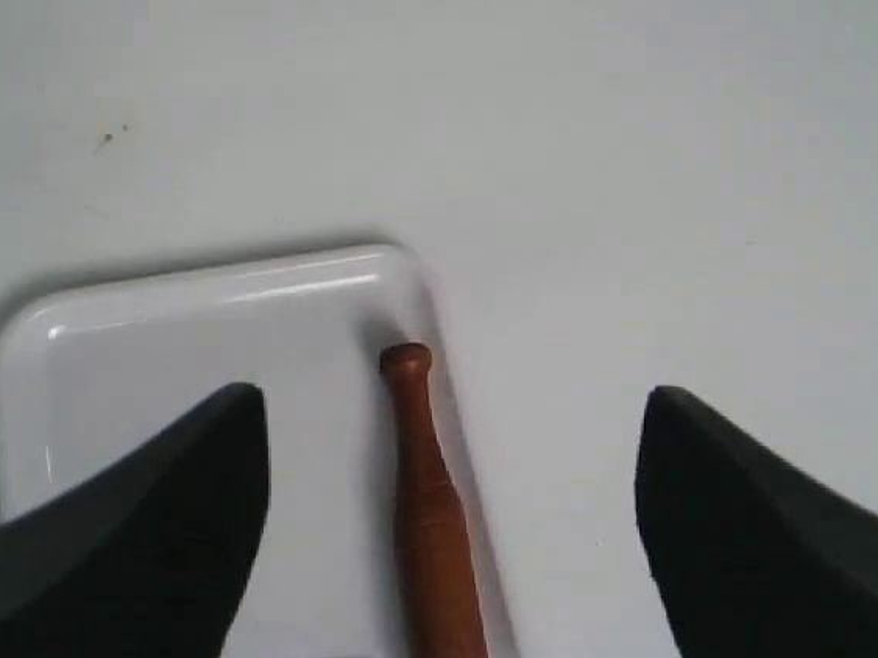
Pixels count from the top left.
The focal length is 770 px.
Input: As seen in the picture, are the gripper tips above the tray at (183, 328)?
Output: No.
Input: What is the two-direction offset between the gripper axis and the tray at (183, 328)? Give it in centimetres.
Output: Left: 11.8 centimetres, down: 7.6 centimetres.
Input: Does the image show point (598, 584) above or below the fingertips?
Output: Below.
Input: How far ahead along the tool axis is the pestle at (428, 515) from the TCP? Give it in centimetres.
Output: 16.4 centimetres.
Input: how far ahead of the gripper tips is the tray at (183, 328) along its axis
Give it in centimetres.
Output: 22.0 centimetres.
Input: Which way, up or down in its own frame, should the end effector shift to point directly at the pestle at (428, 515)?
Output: Down.
